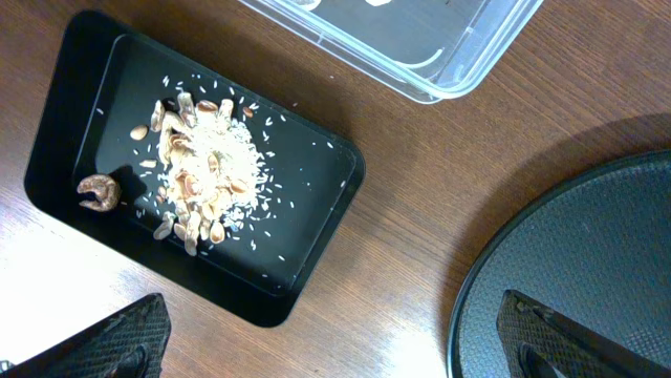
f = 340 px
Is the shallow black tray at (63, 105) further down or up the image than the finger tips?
Up.
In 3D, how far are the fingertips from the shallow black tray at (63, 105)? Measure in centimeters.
33.0 centimeters.
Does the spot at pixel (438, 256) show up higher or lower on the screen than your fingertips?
Higher.
